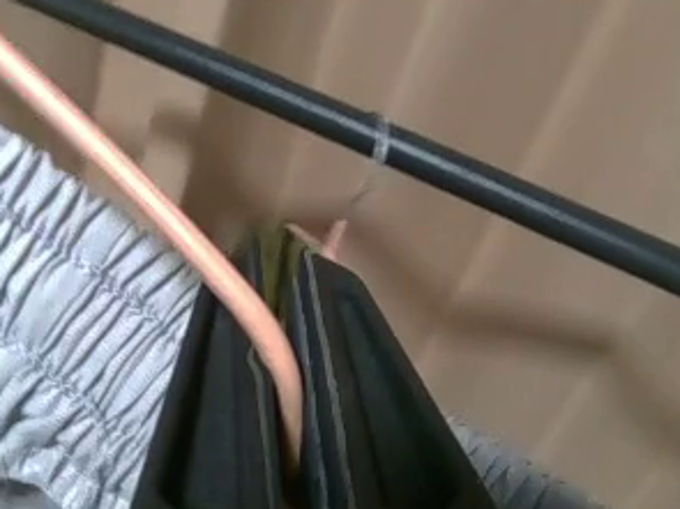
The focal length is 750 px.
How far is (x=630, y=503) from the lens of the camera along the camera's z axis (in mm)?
685

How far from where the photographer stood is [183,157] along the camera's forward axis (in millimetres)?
642

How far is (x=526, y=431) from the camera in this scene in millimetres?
689

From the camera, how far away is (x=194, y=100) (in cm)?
61.1
